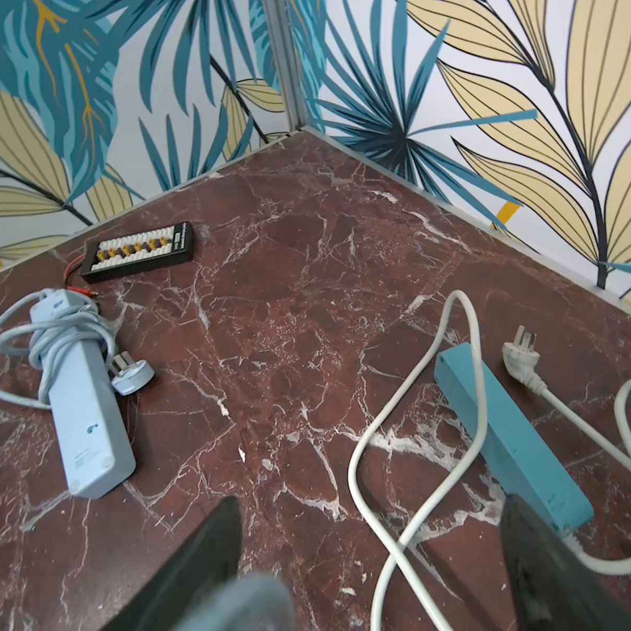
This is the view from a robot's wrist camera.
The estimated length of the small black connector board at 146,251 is fifteen centimetres.
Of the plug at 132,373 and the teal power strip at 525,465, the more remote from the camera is the plug.
